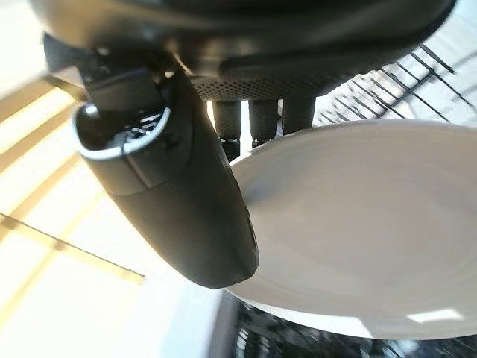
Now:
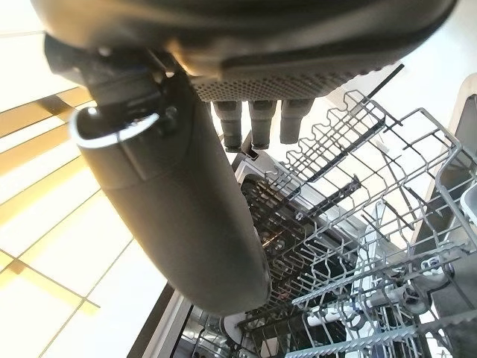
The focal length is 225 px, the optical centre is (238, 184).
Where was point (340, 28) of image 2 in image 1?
on the gripper
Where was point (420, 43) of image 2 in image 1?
on the gripper
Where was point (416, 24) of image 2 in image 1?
on the gripper
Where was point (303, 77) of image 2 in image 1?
on the gripper
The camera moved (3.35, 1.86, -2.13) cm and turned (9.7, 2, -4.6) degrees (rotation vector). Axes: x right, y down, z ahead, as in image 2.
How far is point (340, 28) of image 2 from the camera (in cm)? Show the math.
Same point in image 1: it moves with the camera, so can't triangulate
Estimated depth ≈ 4.4 cm
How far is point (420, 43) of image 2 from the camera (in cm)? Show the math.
Same point in image 1: it moves with the camera, so can't triangulate
Estimated depth ≈ 4.9 cm
